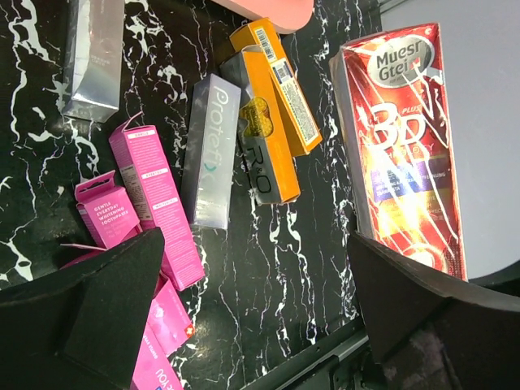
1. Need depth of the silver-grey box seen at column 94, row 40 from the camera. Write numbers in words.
Twenty-six centimetres
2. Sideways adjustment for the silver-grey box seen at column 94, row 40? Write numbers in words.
Left fourteen centimetres
